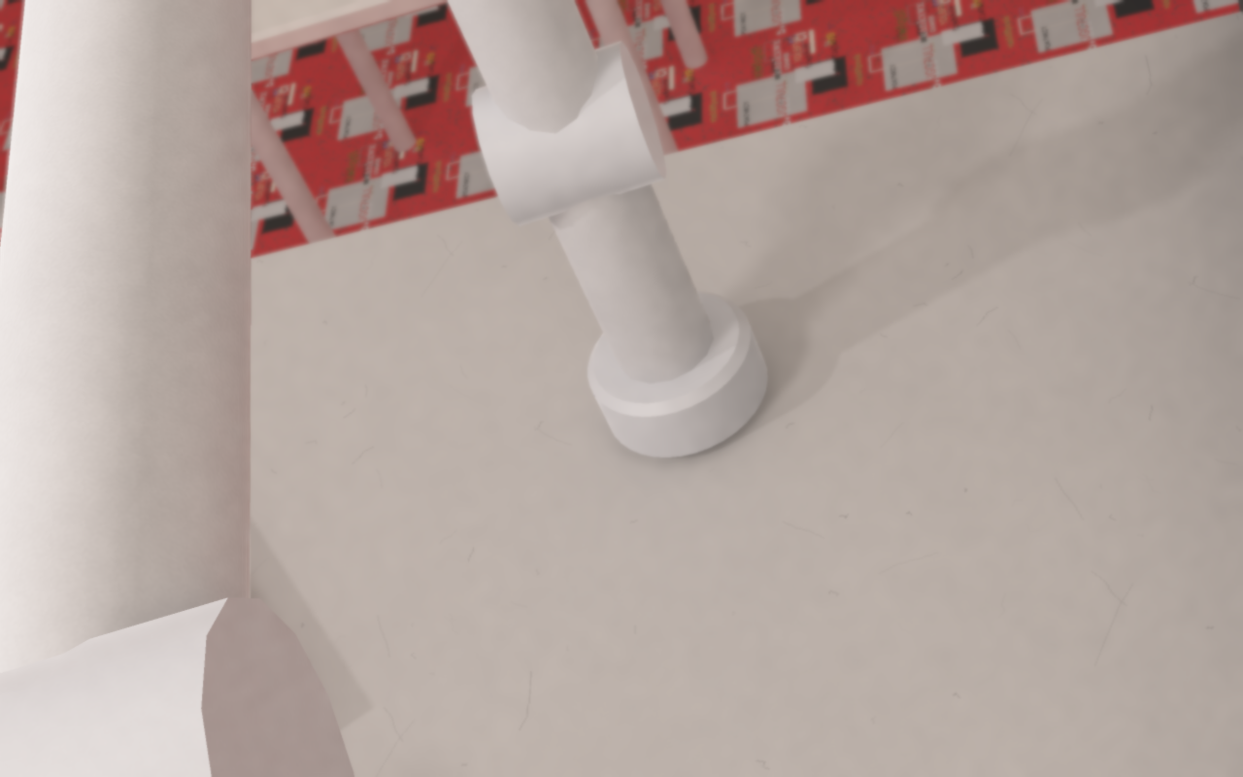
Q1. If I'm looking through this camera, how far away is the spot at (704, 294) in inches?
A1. About 38 in

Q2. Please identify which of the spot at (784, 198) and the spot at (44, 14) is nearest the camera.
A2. The spot at (44, 14)

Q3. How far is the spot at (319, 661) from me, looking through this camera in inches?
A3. About 37 in

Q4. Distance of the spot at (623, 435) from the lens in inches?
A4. About 38 in

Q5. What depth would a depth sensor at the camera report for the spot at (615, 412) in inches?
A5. About 37 in

